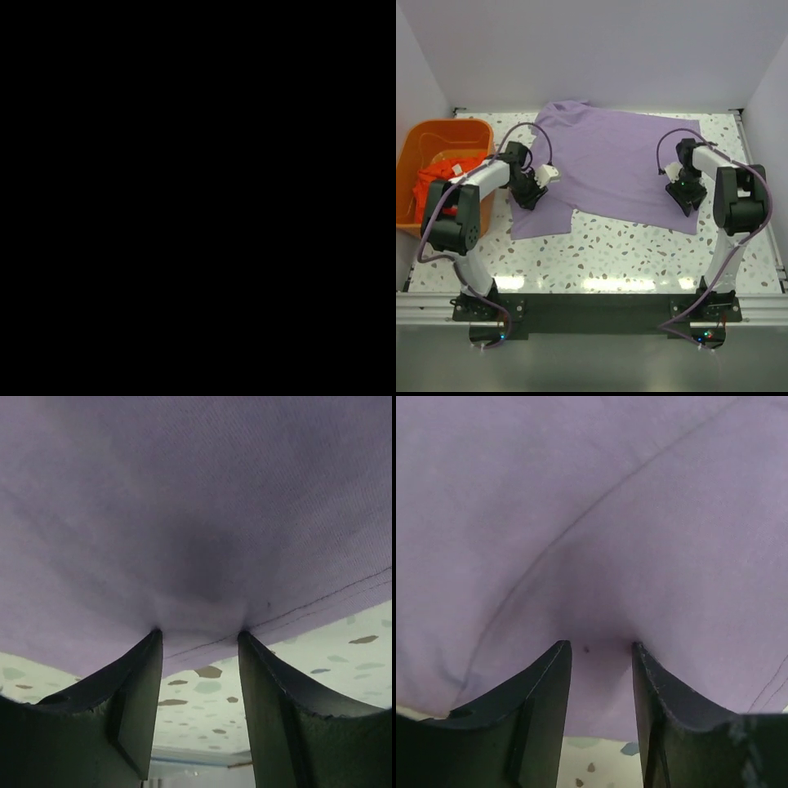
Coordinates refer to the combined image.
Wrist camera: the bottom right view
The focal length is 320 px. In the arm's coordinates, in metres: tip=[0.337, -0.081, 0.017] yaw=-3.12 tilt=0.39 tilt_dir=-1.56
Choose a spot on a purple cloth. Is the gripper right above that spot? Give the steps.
Purple cloth: pixel (621, 518)
Going straight down, the gripper lands at: (601, 638)
Gap right in the image: about 0.009 m
Gap up in the image: about 0.059 m
Image right, in the arm's axes = (cos(yaw), sin(yaw)) = (cos(-3.12), sin(-3.12)) = (-1.000, -0.022)
Image up, in the arm's axes = (-sin(yaw), cos(yaw)) = (0.022, -1.000)
Move = gap right * image right + gap up * image up = 0.009 * (-1.000, -0.022) + 0.059 * (0.022, -1.000) = (-0.008, -0.059) m
New position = tip + move = (0.337, -0.081) + (-0.008, -0.059) = (0.329, -0.140) m
Distance to move = sqrt((-0.008)^2 + (-0.059)^2) = 0.060 m
Lined up (within 0.02 m)? 0.060 >= 0.02, so no
